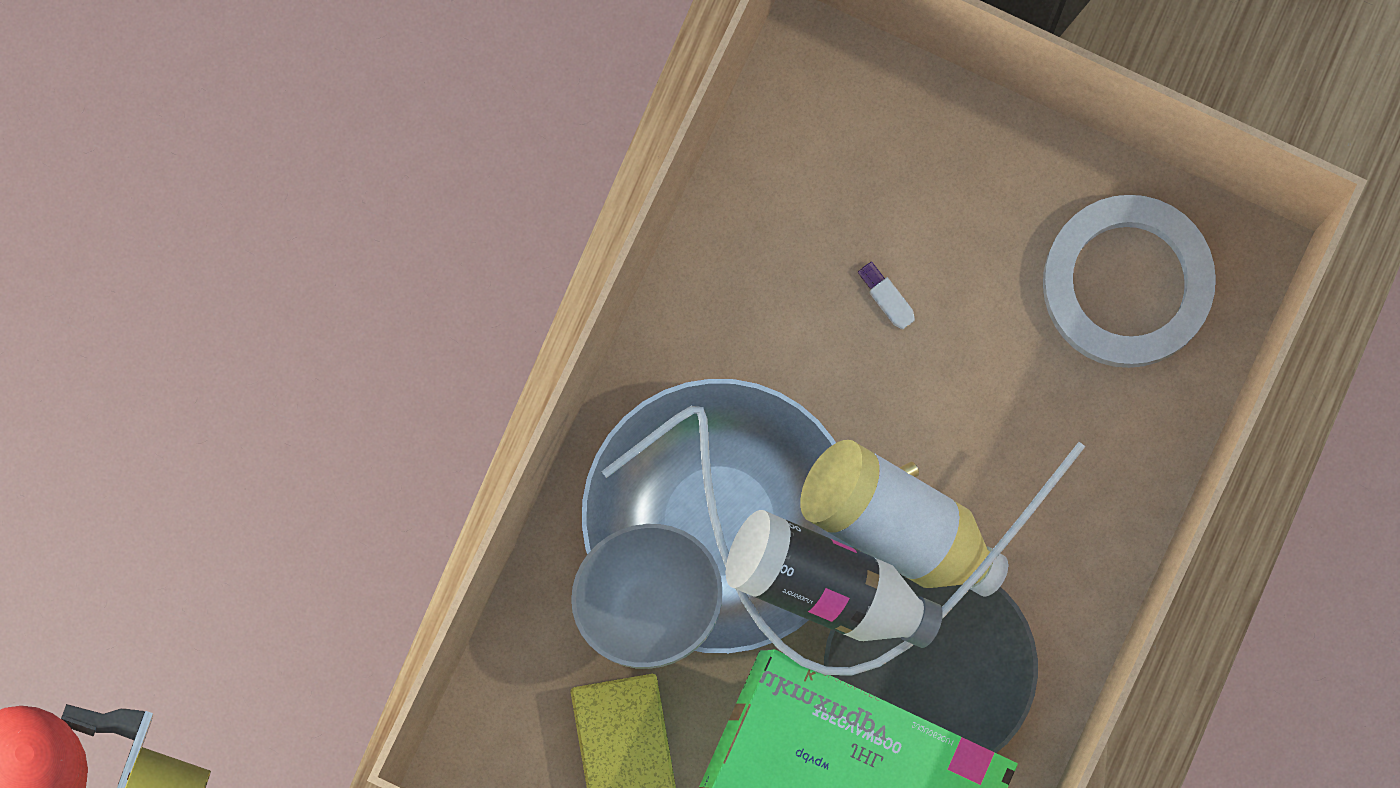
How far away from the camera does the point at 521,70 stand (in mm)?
4093

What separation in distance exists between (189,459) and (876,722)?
3.598ft

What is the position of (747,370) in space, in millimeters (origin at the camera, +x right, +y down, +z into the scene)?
(31, -16, 3236)

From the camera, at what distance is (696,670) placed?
3.21m

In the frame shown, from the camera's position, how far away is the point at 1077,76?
3105 mm

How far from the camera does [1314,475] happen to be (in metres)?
4.05

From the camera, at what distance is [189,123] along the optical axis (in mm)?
4089

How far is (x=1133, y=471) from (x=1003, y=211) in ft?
0.63

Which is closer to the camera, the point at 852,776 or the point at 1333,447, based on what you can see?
the point at 852,776

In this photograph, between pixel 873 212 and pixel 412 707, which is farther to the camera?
pixel 873 212

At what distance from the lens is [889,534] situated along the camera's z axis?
3.10 meters

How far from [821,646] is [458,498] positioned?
2.916ft

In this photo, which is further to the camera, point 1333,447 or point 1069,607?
point 1333,447

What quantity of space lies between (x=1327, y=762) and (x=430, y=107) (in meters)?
0.92

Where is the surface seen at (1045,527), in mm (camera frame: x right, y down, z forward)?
(228, 88, 3224)

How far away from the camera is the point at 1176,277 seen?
324.1 cm

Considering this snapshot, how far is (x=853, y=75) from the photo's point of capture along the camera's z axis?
3.26 metres
